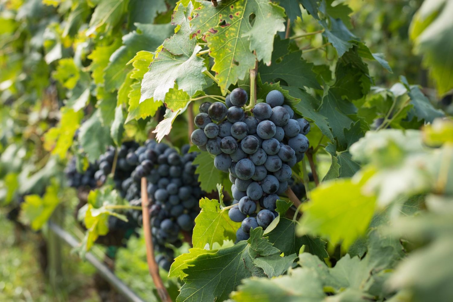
Q: How far into the scene is pixel <166, 219>, counting from the camera? A rough figure will do.
A: 72 cm.
Q: Measured from the camera, is the grape leaf at <175, 63> farther than the yellowing leaf at <337, 212>? Yes or no?
A: Yes.
Q: How far do you reckon the grape leaf at <175, 63> is from the bunch of dark grapes at <252, 151>? A rough figure will do.
A: 11 cm.
Q: What distance separates the grape stem at <253, 85> from the camera? A rough figure will do.
A: 54 cm.
Q: At what distance from the camera does the bunch of dark grapes at <252, 151> appear? A rough figure will do.
A: 52 cm.
Q: Tell me the distance from the camera to pixel <285, 141>. A rough figure will do.
A: 55 cm.
Q: Pixel <239, 139> is how far from the camera? A rough figure will do.
A: 53 cm.
